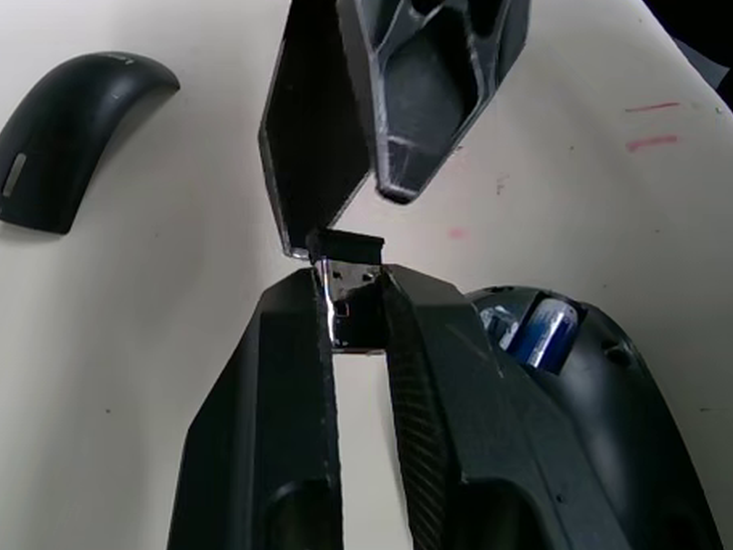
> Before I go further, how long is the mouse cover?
96 mm
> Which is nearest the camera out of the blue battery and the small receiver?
The small receiver
